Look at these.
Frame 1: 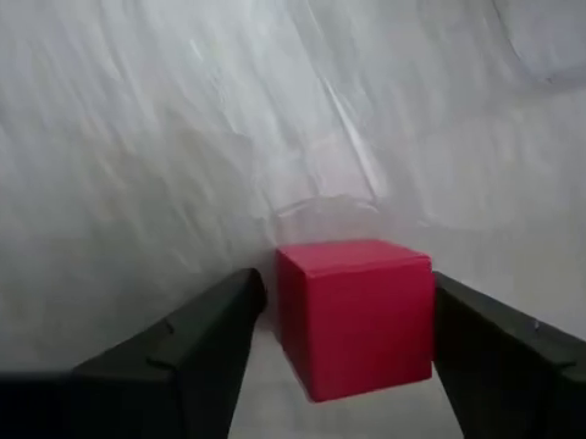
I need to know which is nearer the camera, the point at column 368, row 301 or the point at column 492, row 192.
The point at column 368, row 301
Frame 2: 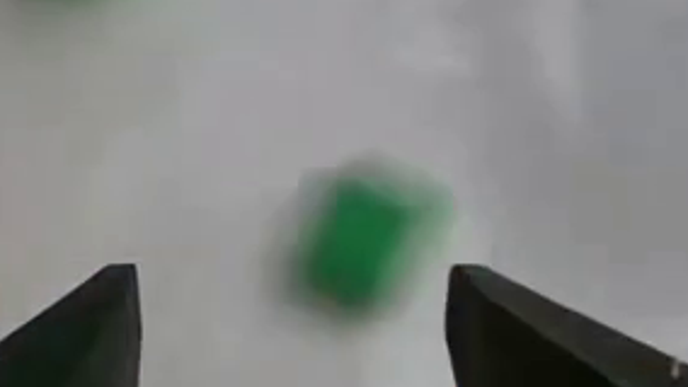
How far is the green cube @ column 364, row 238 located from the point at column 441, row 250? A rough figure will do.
4 cm
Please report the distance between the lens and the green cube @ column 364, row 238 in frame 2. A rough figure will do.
21 cm
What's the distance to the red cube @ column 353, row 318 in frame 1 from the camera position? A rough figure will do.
9 cm
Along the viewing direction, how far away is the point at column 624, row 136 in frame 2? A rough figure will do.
26 cm
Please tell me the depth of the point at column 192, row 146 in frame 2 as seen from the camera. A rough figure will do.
25 cm
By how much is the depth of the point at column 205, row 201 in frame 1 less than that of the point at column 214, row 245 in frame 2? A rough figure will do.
14 cm
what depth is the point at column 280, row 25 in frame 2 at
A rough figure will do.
27 cm
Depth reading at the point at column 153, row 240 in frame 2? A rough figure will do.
24 cm
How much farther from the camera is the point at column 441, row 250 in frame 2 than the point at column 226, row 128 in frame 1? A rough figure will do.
15 cm
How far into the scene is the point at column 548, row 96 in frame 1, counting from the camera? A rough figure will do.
11 cm
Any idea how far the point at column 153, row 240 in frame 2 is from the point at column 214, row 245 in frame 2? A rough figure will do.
2 cm
